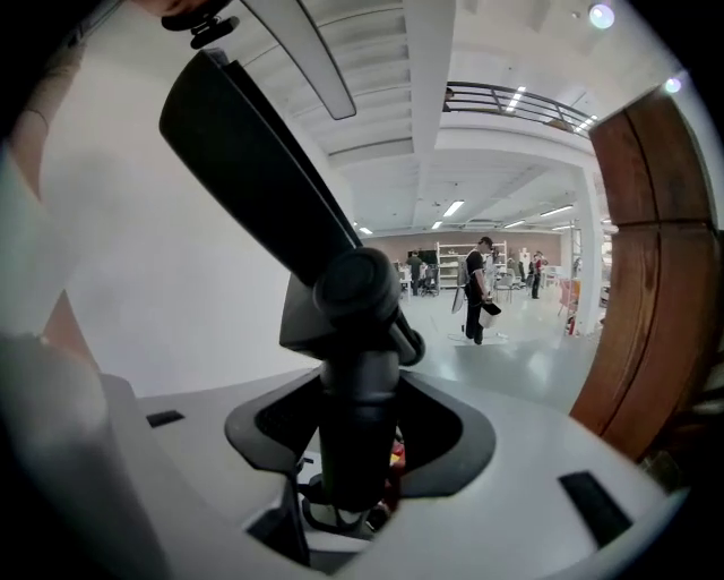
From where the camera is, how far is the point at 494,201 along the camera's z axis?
10.884 feet

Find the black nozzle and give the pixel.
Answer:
(359,375)

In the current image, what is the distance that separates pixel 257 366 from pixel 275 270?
0.663m

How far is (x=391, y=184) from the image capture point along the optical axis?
3014 mm

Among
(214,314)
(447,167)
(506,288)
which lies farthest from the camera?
(506,288)

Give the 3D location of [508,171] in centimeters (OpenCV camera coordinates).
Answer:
(247.1, -195.0, 208.1)

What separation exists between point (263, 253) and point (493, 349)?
2575 mm

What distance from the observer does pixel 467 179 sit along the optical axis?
2.600 m

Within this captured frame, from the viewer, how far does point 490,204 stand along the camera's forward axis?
351.6cm

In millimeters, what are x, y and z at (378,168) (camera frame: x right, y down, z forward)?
(222, -1860, 2408)

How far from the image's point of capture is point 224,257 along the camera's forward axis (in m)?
0.755

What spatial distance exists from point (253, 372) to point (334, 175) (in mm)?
2518

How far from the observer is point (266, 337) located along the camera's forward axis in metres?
1.027

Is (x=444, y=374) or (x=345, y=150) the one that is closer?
(x=444, y=374)

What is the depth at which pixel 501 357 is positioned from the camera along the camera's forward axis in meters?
1.538

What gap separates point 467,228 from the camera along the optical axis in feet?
17.552

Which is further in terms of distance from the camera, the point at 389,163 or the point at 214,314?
the point at 389,163

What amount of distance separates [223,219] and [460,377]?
218.8cm
